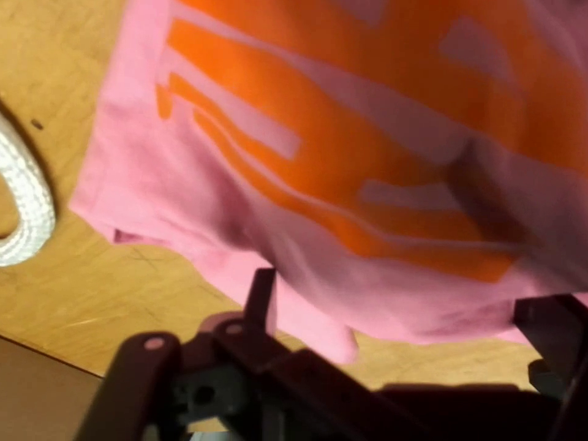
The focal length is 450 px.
### Check whether the spot at x=484, y=345 lies at a greater depth than the spot at x=123, y=86.
Yes

### If I'm looking through this camera, how far away is the spot at x=378, y=106? Give it in inches. Reply in plain English.
Estimated at 4.1 inches.

### Depth comparison between the spot at x=63, y=43 and the spot at x=294, y=383: which is farther? Reply in plain English.
The spot at x=63, y=43 is further away.

### Camera-to-spot at x=55, y=35 range? Give it in inches. Reply in plain English.
Somewhere near 5.4 inches.

### distance from the spot at x=123, y=86 to the spot at x=55, y=35? Give it in inches. Reply in plain English.
I'd say 0.9 inches.

### Report the point-to-point distance between the spot at x=541, y=352 and the spot at x=378, y=106. Give it in inches. Reply in plain English.
Close to 3.8 inches.

### Distance from camera to the spot at x=541, y=352: does it exceed 13 inches?
No

